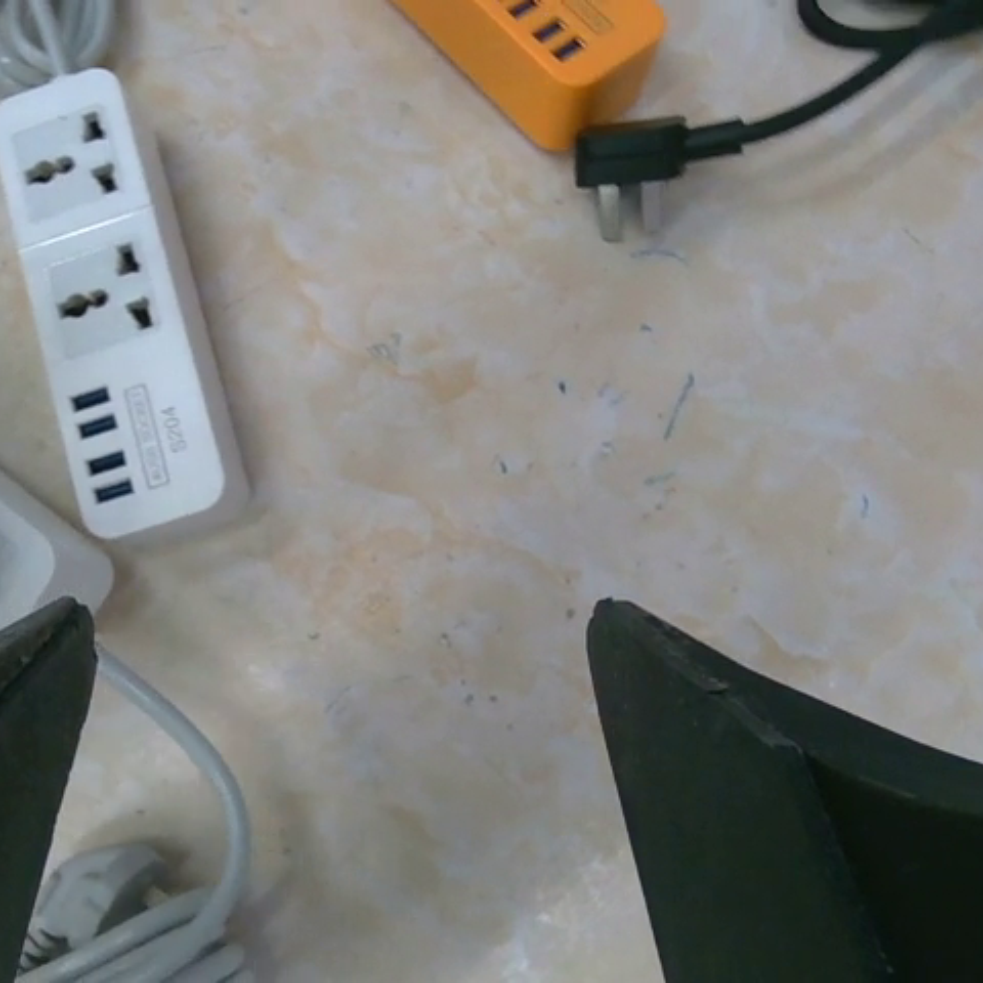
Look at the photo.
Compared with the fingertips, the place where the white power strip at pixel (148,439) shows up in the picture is higher.
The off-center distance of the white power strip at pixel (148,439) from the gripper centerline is 6.6cm left.
